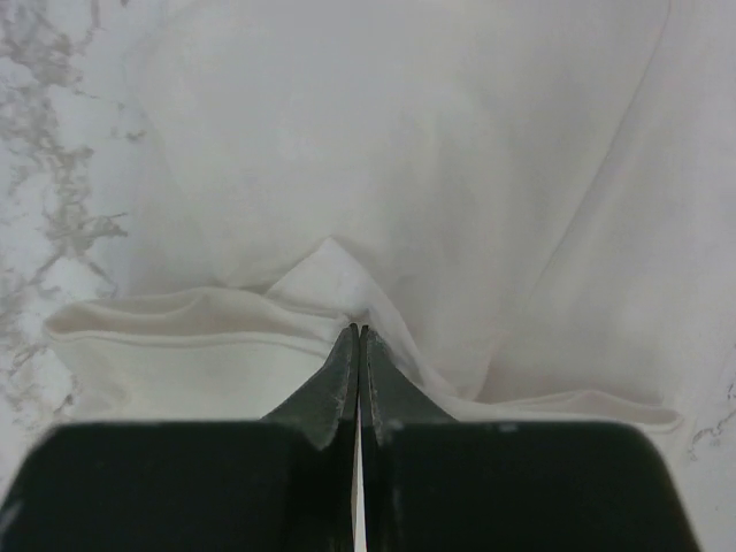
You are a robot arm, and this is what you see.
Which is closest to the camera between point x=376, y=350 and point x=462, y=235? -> point x=376, y=350
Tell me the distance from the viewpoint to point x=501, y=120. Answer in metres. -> 0.167 meters
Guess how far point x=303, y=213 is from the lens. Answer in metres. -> 0.173 meters
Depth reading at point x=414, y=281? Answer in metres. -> 0.174 meters
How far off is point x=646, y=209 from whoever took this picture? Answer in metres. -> 0.169 meters
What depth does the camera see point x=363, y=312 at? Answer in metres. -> 0.169 meters
